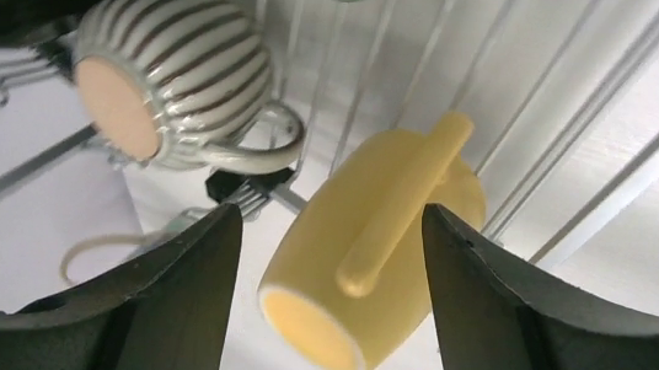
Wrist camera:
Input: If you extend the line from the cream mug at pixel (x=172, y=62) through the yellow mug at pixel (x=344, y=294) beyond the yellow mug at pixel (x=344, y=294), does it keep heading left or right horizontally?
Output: Right
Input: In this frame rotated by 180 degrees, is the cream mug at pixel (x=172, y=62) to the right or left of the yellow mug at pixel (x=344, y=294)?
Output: Right
